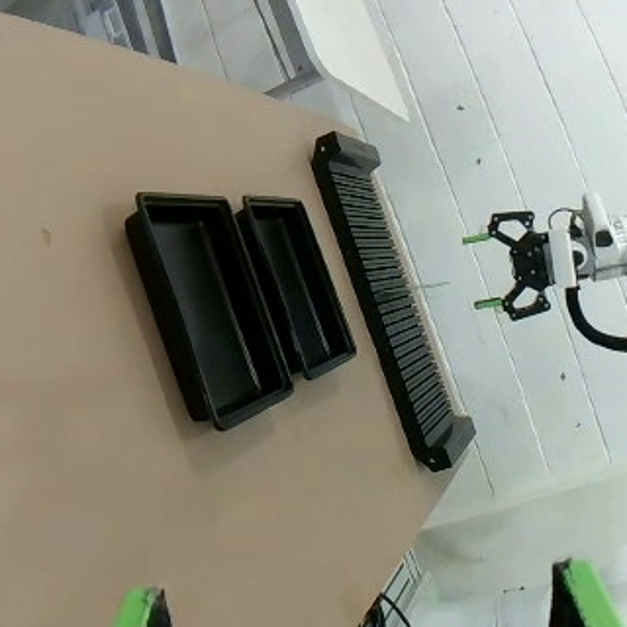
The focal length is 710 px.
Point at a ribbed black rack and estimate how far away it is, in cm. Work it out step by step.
Pixel: (437, 434)
Endpoints: (334, 132), (451, 464)
Apparent size = sqrt((451 - 334)^2 + (464 - 132)^2) = 352 px
Real size ≈ 47.4 cm
Depth = focal length * real size / apparent size = 710 * 47.4 / 352 = 95.6 cm
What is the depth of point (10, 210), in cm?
40.4
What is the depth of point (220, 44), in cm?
221.5
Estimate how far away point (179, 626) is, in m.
0.437
